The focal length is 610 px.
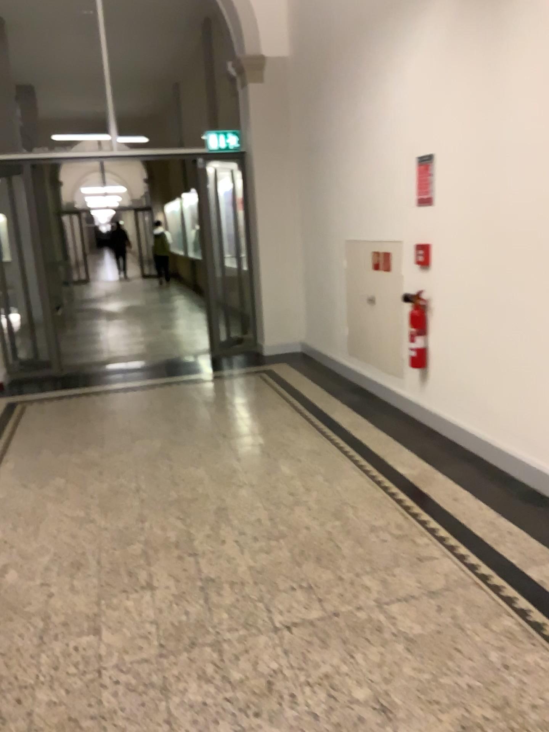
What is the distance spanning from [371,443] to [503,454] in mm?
858

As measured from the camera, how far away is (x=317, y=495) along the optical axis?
10.6ft

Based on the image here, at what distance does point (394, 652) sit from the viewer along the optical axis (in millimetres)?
2006

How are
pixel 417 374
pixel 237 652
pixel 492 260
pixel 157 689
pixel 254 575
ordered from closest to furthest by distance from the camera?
pixel 157 689, pixel 237 652, pixel 254 575, pixel 492 260, pixel 417 374

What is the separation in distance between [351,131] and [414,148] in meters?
1.00

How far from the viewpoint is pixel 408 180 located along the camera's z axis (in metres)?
4.07

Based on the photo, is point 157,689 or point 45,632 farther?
point 45,632

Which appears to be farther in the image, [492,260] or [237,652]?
[492,260]

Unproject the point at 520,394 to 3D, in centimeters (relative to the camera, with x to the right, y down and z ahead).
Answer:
(128, 19, 317)

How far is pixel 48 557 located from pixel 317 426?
2107mm

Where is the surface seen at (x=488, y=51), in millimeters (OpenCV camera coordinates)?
(1088, -1546, 3098)

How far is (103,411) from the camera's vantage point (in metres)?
4.93

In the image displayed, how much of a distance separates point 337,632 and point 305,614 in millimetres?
148

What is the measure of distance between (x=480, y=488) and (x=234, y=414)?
2.09 meters

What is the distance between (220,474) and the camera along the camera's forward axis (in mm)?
3559

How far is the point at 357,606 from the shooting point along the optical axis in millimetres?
2260

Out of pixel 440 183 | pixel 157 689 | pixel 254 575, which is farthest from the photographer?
pixel 440 183

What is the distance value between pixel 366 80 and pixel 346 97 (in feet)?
1.27

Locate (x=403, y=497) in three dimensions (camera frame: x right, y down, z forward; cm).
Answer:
(66, 71, 312)

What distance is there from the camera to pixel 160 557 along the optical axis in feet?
8.85

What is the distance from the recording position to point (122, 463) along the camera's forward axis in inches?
150

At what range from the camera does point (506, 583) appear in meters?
2.37

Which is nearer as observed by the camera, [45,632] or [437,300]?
[45,632]
